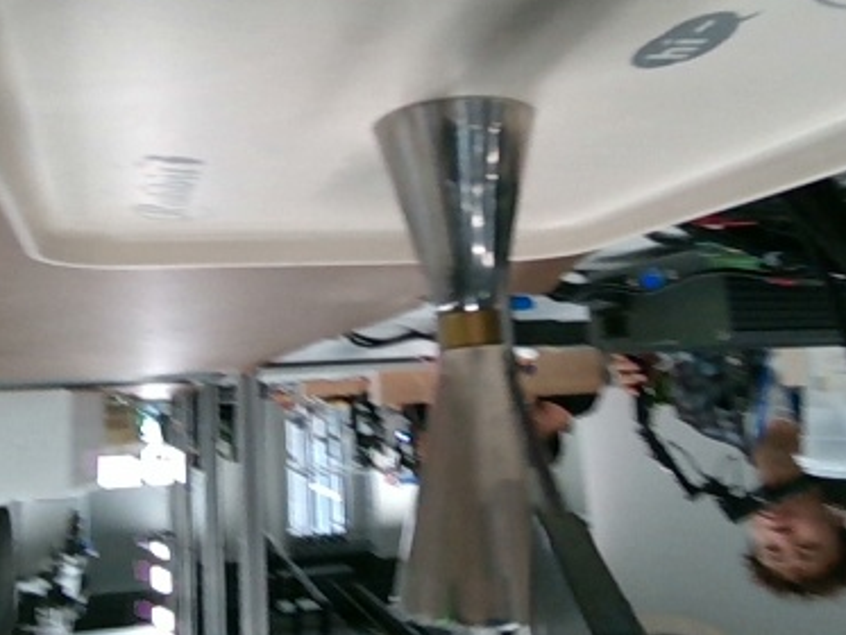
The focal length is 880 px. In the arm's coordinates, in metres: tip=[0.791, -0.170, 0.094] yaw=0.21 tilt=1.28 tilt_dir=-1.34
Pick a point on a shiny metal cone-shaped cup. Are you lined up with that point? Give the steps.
Shiny metal cone-shaped cup: at (452, 150)
Going straight down, the gripper lands at: (244, 78)
Gap right in the picture ≈ 0.046 m
Gap up in the picture ≈ -0.028 m
Picture right, in the arm's axes = (cos(yaw), sin(yaw)) = (cos(0.21), sin(0.21)) = (0.978, 0.208)
Picture up, in the arm's axes = (-sin(yaw), cos(yaw)) = (-0.208, 0.978)
Move = gap right · picture right + gap up · picture up = 0.046 · (0.978, 0.208) + (-0.028) · (-0.208, 0.978) = (0.051, -0.018) m
Target = tip + move = (0.791, -0.170) + (0.051, -0.018) = (0.842, -0.188) m
Length of the move = √(0.051² + (-0.018)²) = 0.054 m
Lined up (within 0.02 m)? 0.054 ≥ 0.02, so no
